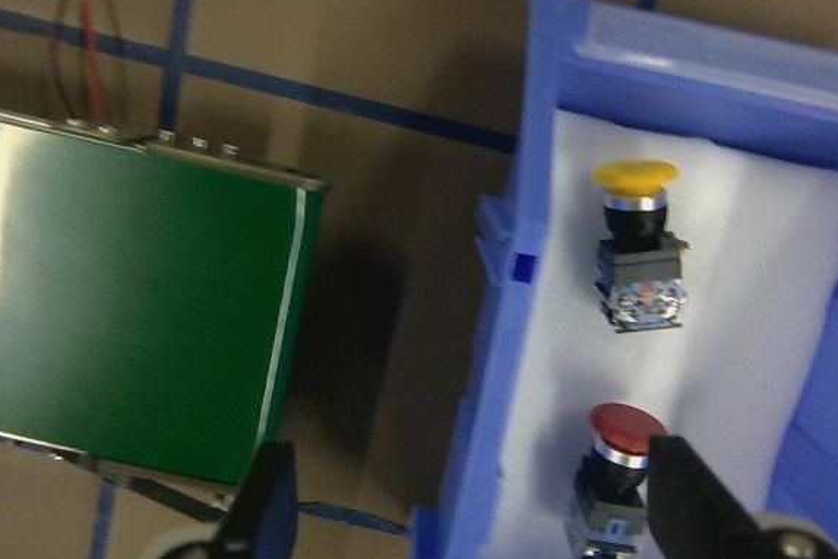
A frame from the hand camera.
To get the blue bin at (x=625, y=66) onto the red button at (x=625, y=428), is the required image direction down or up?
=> down
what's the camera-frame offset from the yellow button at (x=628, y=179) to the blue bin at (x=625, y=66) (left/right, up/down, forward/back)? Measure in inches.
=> 0.3 inches to the left; 2.0 inches up; 0.8 inches back
